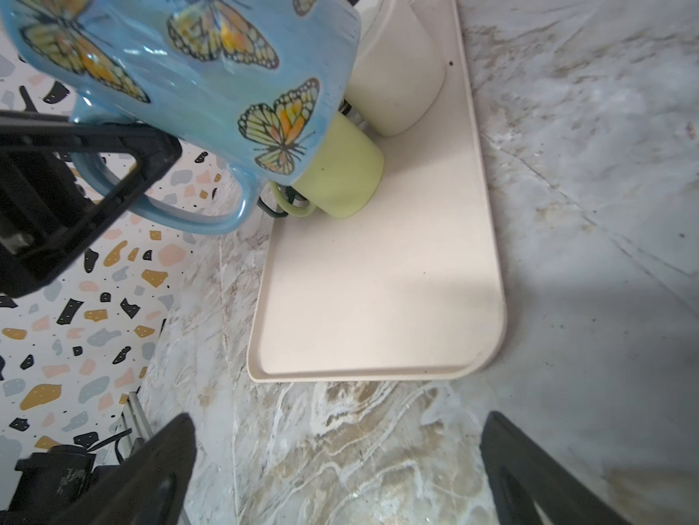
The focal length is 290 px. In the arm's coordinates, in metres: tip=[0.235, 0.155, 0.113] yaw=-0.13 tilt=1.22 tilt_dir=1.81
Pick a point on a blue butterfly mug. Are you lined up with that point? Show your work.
Blue butterfly mug: at (233, 73)
Going straight down, the gripper lands at: (476, 449)
Error right in the image ≈ 0.009 m, after correcting for the viewing angle (in raw pixels, the point is left of the landing spot)
Error up in the image ≈ 0.103 m
Image right, in the arm's axes = (cos(yaw), sin(yaw)) = (cos(-0.13), sin(-0.13)) = (0.992, -0.130)
Image up, in the arm's axes = (-sin(yaw), cos(yaw)) = (0.130, 0.992)
Move = error right · image right + error up · image up = 0.009 · (0.992, -0.130) + 0.103 · (0.130, 0.992) = (0.022, 0.101) m
Target = tip + move = (0.235, 0.155) + (0.022, 0.101) = (0.257, 0.256) m
Length of the move = √(0.022² + 0.101²) = 0.103 m
Lined up (within 0.02 m)? 0.103 ≥ 0.02, so no
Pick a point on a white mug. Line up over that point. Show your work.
White mug: at (396, 79)
Going straight down, the gripper lands at: (476, 449)
Error right in the image ≈ 0.022 m, after correcting for the viewing angle (in raw pixels, the point is left of the landing spot)
Error up in the image ≈ 0.243 m
Image right, in the arm's axes = (cos(yaw), sin(yaw)) = (cos(-0.13), sin(-0.13)) = (0.992, -0.130)
Image up, in the arm's axes = (-sin(yaw), cos(yaw)) = (0.130, 0.992)
Move = error right · image right + error up · image up = 0.022 · (0.992, -0.130) + 0.243 · (0.130, 0.992) = (0.053, 0.238) m
Target = tip + move = (0.235, 0.155) + (0.053, 0.238) = (0.288, 0.393) m
Length of the move = √(0.053² + 0.238²) = 0.244 m
Already lined up (within 0.02 m)? 0.244 ≥ 0.02, so no
